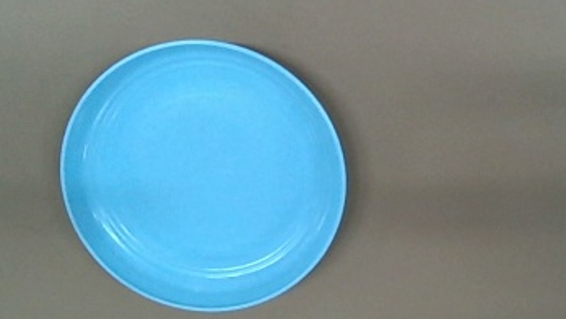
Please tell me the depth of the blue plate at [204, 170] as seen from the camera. The depth is 45.9cm.
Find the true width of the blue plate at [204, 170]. 20.3cm or so.
